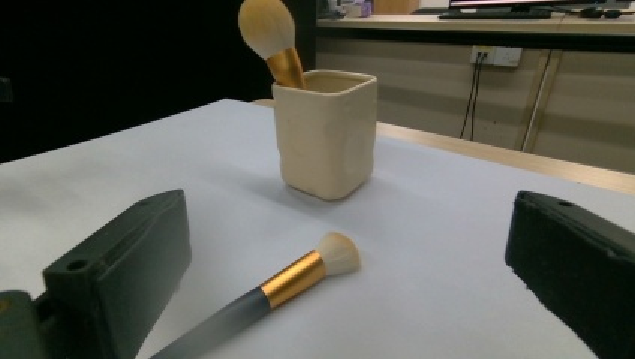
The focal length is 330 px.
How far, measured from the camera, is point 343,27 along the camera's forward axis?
1.224 metres

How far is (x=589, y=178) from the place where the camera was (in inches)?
14.85

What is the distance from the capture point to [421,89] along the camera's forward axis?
4.875 feet

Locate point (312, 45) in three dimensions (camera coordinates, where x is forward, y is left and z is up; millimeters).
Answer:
(1324, 16, 549)

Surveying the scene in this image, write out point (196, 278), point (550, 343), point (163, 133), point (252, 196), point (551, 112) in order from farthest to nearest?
1. point (551, 112)
2. point (163, 133)
3. point (252, 196)
4. point (196, 278)
5. point (550, 343)

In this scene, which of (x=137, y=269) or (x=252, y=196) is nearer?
(x=137, y=269)

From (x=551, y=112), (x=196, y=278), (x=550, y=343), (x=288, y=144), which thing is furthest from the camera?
(x=551, y=112)

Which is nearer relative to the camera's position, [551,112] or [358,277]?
[358,277]

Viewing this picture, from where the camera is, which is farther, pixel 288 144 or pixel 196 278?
pixel 288 144

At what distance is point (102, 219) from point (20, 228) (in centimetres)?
7.3

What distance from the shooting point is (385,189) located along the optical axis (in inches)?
13.44

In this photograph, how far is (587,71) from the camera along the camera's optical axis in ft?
3.708

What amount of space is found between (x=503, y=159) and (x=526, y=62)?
1.041 m

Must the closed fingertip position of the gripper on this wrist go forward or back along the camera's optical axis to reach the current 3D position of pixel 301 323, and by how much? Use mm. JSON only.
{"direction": "forward", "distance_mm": 95}

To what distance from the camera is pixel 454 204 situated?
0.313 metres

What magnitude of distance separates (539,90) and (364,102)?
1.270m

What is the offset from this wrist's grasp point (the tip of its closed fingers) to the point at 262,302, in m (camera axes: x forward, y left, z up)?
(0.094, 0.043, -0.070)

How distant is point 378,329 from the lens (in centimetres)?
20.1

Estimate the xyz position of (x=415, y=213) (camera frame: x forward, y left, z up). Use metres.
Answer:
(0.303, -0.093, -0.031)

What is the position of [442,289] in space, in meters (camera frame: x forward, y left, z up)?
(0.226, -0.088, -0.077)

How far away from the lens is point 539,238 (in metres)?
0.076

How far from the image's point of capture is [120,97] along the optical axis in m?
0.890

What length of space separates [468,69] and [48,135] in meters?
1.442

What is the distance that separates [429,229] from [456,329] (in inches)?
3.86

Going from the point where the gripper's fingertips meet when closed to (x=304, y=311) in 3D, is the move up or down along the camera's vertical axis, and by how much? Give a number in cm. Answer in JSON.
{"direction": "down", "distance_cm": 7.9}

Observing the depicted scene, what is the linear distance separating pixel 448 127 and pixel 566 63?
47.7 cm

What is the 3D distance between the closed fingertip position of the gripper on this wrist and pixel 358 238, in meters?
0.171
